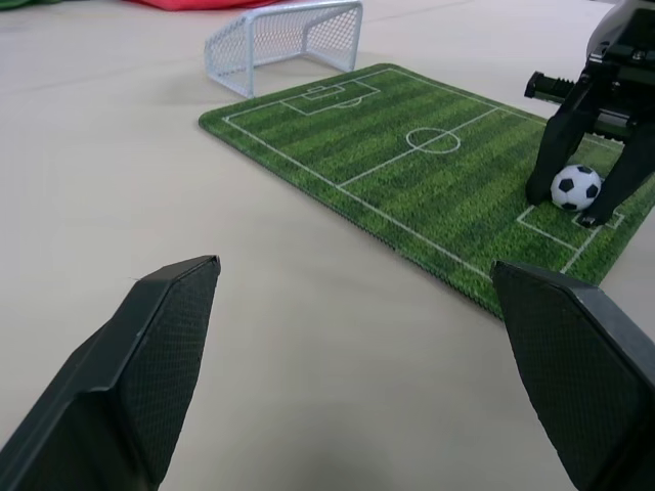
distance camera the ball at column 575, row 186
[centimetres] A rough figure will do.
19 centimetres
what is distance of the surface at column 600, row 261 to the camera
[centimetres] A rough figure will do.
17 centimetres
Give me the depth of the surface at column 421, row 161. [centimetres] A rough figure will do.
23 centimetres
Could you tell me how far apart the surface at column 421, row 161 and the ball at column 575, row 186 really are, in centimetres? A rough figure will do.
8 centimetres
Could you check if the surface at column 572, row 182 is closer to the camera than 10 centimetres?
no
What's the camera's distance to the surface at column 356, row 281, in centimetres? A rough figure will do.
16 centimetres
